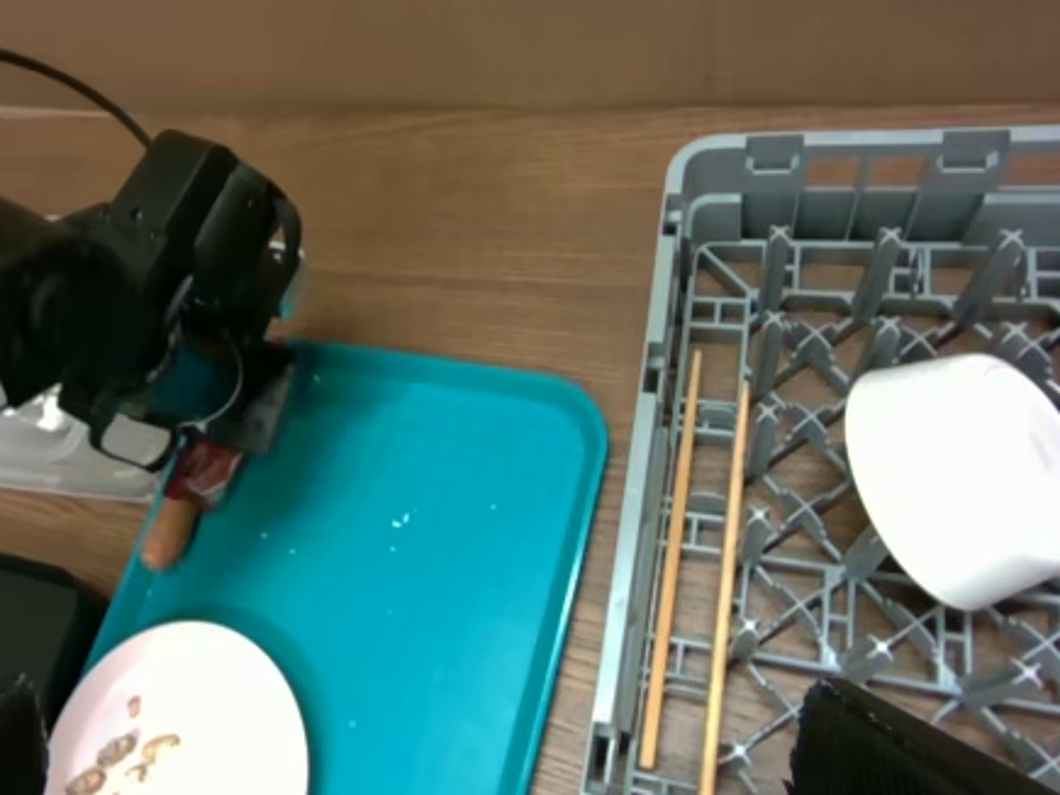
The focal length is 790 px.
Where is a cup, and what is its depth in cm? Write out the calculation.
Location: (963, 447)
Endpoints: (921, 365), (1020, 588)
Size in the image = sqrt((1020 - 921)**2 + (588 - 365)**2) = 244 px
True size ~ 10.2 cm
Distance = focal length * true size / size in the image = 790 * 10.2 / 244 = 33.0 cm
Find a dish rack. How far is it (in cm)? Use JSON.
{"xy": [1012, 240], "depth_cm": 39.5}
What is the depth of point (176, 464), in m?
0.56
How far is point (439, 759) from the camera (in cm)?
45.0
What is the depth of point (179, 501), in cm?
55.1
